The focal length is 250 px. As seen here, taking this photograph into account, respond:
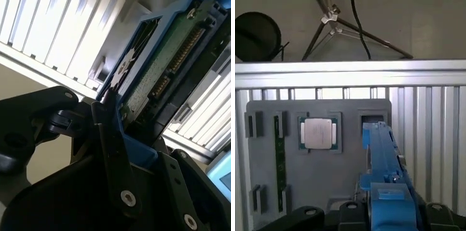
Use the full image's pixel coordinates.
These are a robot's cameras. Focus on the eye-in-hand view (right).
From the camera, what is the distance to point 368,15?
3.659 feet

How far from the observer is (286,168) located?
1.187 ft

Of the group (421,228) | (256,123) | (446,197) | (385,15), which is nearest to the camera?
(421,228)

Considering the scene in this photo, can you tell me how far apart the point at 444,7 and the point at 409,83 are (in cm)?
94.8

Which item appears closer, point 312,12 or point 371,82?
point 371,82

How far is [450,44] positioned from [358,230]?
1.19m

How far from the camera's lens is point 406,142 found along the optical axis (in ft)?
1.17

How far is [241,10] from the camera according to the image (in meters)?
1.14

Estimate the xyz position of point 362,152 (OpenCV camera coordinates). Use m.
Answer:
(0.018, 0.052, 0.353)

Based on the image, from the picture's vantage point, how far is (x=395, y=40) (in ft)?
3.68

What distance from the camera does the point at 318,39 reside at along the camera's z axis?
3.553 ft

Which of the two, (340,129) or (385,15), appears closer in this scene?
(340,129)

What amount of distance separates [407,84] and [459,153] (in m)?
0.13

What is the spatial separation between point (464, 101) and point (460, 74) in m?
0.04

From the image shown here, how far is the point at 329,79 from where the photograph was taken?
35.3 centimetres

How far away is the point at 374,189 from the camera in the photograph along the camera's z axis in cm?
10.6

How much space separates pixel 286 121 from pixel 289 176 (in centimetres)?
8.1

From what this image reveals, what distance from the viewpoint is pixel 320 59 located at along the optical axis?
3.687 feet

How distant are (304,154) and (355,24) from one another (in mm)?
903

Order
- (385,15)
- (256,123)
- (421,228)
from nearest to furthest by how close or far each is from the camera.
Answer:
1. (421,228)
2. (256,123)
3. (385,15)

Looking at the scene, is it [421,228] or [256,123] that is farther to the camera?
[256,123]

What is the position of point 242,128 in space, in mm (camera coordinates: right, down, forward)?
(-157, 19, 367)

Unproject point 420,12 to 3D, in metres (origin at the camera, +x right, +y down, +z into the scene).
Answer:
(0.323, -0.474, 1.106)
